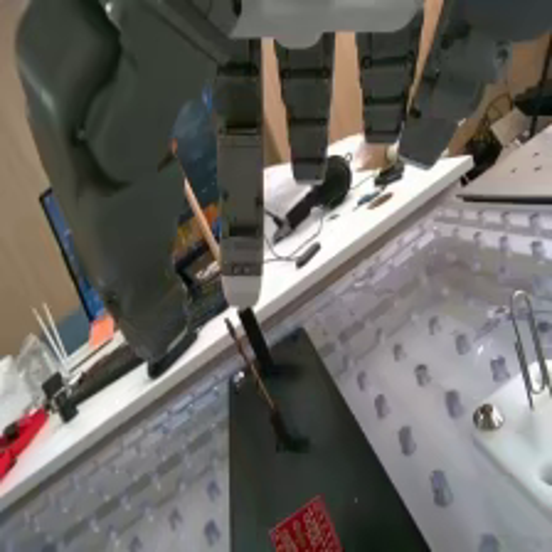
distance camera the surface at (82, 528)
(Unit: cm) Just the number. 23.8
How far does the surface at (282, 373) lie from the point of view of this shot? (Unit: cm) Just the number. 23.5
Where along the depth axis is the surface at (117, 533), counting from the camera? (Unit: cm) Just the number. 21.3
The surface at (449, 333): less than 8.3 centimeters from camera? Write 1 for yes and 0 for no. 0
